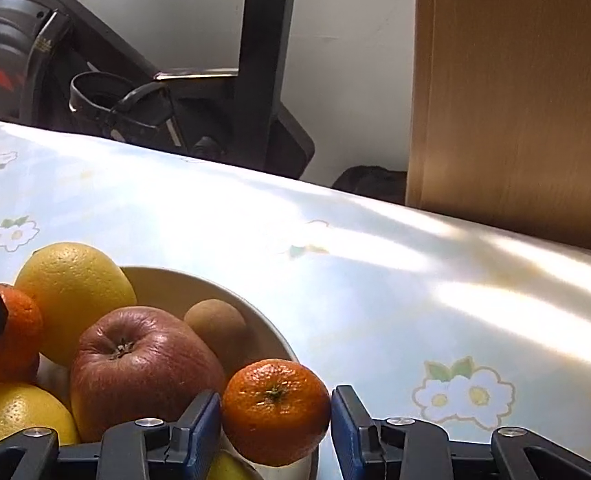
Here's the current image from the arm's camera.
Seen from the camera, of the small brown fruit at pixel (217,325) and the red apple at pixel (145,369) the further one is the small brown fruit.
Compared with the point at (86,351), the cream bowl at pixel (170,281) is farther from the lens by 7 cm.
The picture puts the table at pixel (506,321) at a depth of 24 cm.
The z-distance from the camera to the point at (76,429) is 17 cm.
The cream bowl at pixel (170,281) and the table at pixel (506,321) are 17 cm apart.
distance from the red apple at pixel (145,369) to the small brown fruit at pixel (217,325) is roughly 6 cm
